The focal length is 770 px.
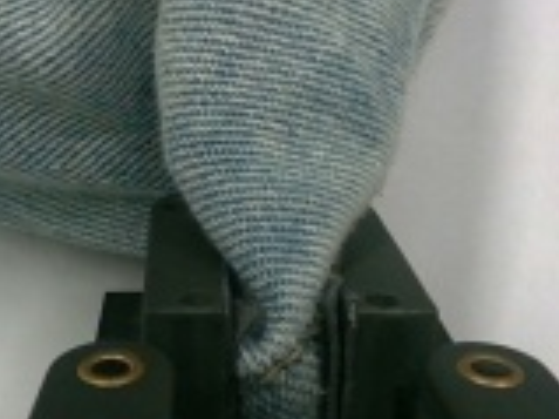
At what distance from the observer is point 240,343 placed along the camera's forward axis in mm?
86

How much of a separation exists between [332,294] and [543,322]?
0.048 m

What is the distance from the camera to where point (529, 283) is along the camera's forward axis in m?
0.123

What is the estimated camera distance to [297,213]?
0.290 feet

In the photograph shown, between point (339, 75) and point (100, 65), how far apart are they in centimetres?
2.9

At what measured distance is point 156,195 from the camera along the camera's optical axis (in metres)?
0.105

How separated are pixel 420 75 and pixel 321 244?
6.6cm

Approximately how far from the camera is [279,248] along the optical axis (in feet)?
0.286

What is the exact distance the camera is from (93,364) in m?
0.073

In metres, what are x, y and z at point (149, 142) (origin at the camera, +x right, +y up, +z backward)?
(-0.017, 0.009, -0.101)

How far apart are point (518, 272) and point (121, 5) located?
7.4 cm

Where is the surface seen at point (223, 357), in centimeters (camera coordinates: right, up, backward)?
(-0.6, -1.6, -7.9)

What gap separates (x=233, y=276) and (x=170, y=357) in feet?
0.046

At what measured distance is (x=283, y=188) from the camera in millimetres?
89

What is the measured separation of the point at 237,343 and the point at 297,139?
2.4 centimetres

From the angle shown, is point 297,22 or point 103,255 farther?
point 103,255

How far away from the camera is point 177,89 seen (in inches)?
3.48

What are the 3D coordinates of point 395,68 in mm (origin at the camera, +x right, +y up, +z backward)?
(14, 17, -98)

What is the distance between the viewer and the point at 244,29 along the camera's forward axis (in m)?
0.088

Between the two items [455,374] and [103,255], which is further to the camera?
[103,255]
